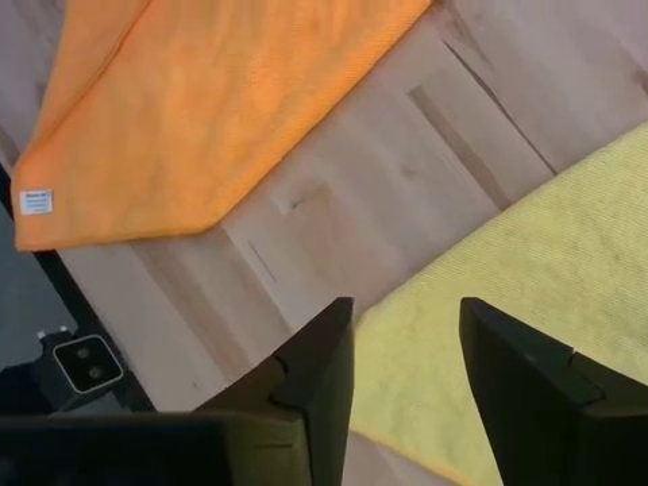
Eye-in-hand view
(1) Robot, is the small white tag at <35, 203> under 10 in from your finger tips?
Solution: Nope.
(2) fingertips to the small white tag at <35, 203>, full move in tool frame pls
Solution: Left by 12.3 in, down by 1.9 in and forward by 11.0 in.
